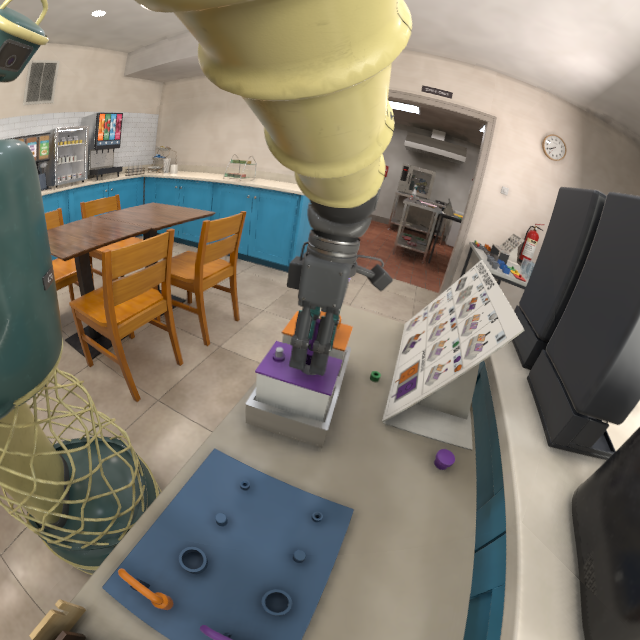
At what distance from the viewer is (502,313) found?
0.450 metres

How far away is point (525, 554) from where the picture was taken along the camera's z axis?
0.721 feet

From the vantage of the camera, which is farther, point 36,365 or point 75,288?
point 75,288

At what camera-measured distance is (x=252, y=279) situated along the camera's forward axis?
9.558ft

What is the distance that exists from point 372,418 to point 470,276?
0.450 m

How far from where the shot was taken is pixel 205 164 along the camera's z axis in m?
3.645

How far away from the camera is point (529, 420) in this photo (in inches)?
17.12

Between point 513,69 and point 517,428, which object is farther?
point 513,69

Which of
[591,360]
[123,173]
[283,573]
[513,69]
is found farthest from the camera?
[123,173]

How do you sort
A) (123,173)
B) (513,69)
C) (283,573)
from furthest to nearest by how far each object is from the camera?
(123,173) > (513,69) > (283,573)

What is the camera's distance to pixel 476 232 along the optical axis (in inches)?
114.87

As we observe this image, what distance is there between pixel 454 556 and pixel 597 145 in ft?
13.188

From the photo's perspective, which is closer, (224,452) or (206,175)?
(224,452)

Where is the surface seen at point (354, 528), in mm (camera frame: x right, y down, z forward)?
(48, 290, 344)

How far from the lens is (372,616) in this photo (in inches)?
9.08

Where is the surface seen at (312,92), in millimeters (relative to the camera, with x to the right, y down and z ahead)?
(-2, -74, 78)

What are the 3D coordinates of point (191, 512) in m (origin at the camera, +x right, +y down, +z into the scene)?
(-0.170, 0.255, 0.314)

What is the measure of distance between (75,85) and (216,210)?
2752 mm

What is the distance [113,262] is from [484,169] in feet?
10.910

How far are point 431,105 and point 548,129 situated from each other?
1.349 metres

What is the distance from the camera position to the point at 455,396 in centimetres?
54.7

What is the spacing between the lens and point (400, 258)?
453.2 cm

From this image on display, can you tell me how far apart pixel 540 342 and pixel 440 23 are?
2788 millimetres
